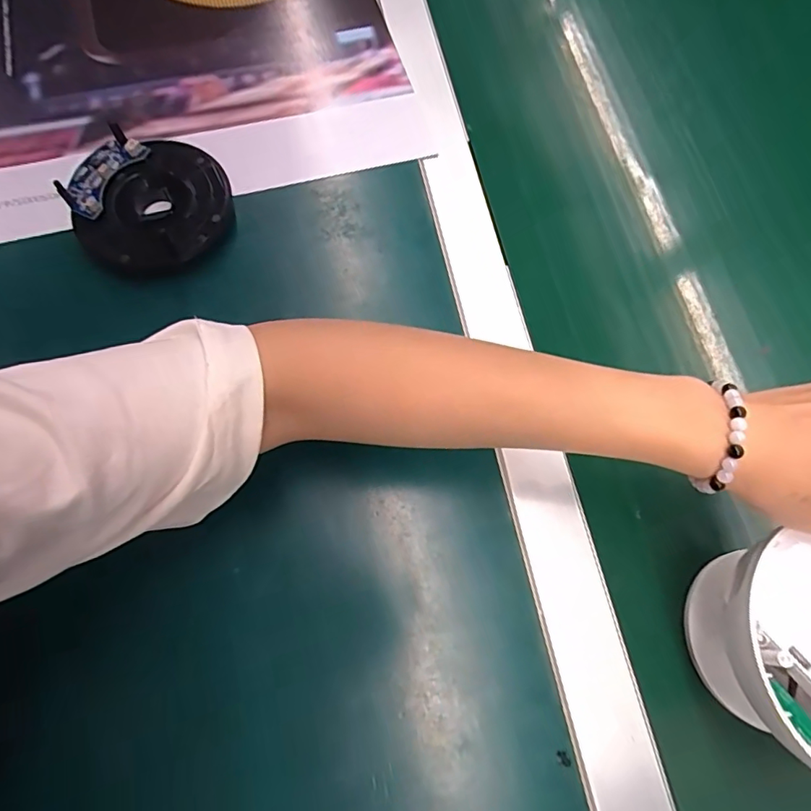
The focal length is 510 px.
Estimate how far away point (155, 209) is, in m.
0.329
